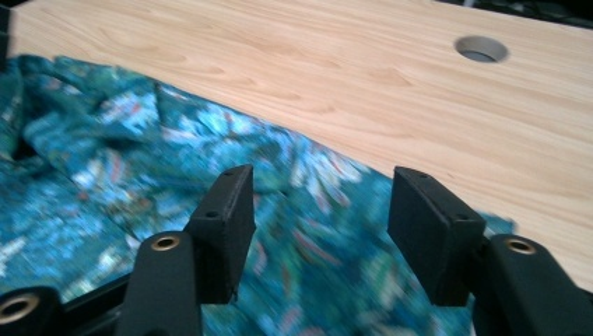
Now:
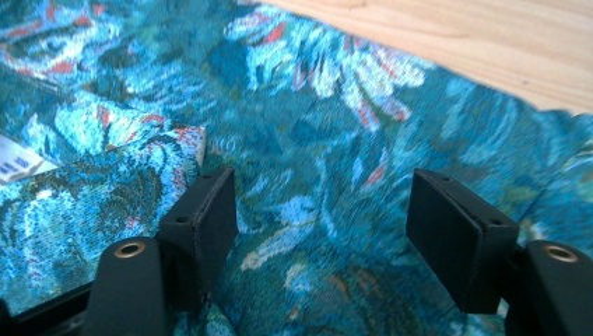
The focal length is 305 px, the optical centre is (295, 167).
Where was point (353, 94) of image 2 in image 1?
[314, 185]
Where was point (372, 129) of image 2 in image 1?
[325, 212]
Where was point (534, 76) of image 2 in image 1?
[460, 170]
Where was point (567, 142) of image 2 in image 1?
hidden
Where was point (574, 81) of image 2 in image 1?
[490, 175]
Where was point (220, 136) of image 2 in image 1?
hidden
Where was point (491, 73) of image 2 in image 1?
[426, 167]
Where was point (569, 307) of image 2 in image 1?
on the gripper
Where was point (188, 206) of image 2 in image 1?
on the gripper
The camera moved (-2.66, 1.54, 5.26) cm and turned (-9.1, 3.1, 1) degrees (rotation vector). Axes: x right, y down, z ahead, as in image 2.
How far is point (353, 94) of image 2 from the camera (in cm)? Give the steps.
In image 1: (314, 185)
Lens distortion: small
Corrected for the turn = (314, 185) rotated by (9.1, -3.1, -1) degrees = (297, 136)
Shift in x = 297 - 353 = -56 px
Pixels from centre = 297 - 295 = 2 px
Depth = (focal length × move right - pixels from centre × move ahead) / shift = (305 × (-2.66) - 2 × 5.26) / (-56) = (-811.3 - 10.52) / (-56) = -821.82 / (-56) = 14.7 cm
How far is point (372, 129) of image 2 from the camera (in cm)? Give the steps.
In image 1: (325, 212)
Lens distortion: small
Corrected for the turn = (325, 212) rotated by (9.1, -3.1, -1) degrees = (308, 163)
Shift in x = 308 - 372 = -64 px
Pixels from centre = 308 - 295 = 13 px
Depth = (focal length × move right - pixels from centre × move ahead) / shift = (305 × (-2.66) - 13 × 5.26) / (-64) = (-811.3 - 68.38) / (-64) = -879.68 / (-64) = 13.7 cm
